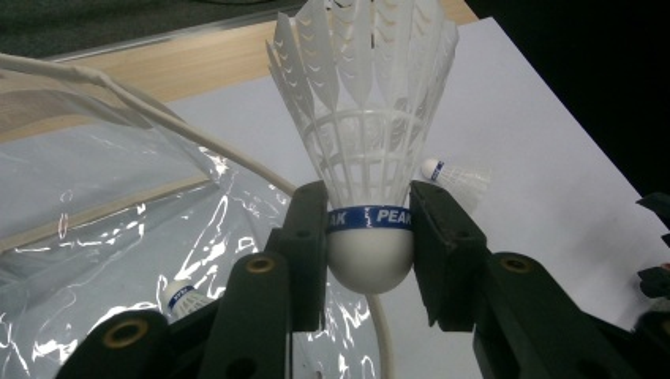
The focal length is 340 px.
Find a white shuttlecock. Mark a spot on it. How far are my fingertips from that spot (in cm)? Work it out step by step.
Where the fingertips would meet: at (364, 212), depth ≈ 11.4 cm
White shuttlecock: at (463, 177), depth ≈ 40.0 cm
Forward = object depth − fingertip depth = 40.0 − 11.4 = 28.6 cm
Right of the fingertips ≈ 14.0 cm
Down from the fingertips ≈ -2.1 cm
Total distance = √(forward² + right² + down²) = √(28.6² + 14.0² + (-2.1)²) = 31.9 cm
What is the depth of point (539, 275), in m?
0.067
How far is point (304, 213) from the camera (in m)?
0.088
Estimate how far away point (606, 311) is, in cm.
43.0
